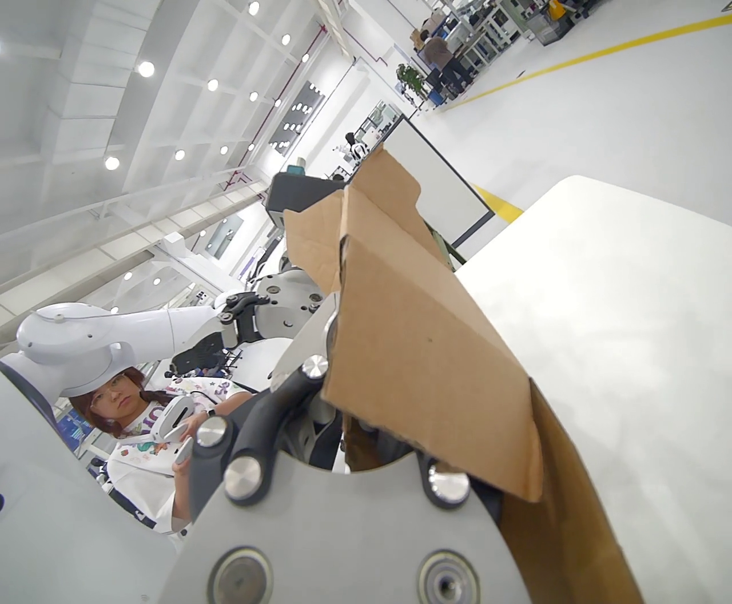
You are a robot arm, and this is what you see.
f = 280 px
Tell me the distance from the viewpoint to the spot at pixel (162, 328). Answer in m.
From the lens, the spot at pixel (162, 328) is about 0.461 m away.
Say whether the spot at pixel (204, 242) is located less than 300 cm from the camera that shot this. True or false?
False
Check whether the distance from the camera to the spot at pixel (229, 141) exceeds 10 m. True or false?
False
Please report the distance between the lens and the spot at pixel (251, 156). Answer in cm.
Seen from the camera, the spot at pixel (251, 156) lies at a depth of 645.9 cm.
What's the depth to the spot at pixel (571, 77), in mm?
From where the picture was taken, the spot at pixel (571, 77) is about 1723 mm away.
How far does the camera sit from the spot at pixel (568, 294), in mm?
The spot at pixel (568, 294) sits 327 mm from the camera.
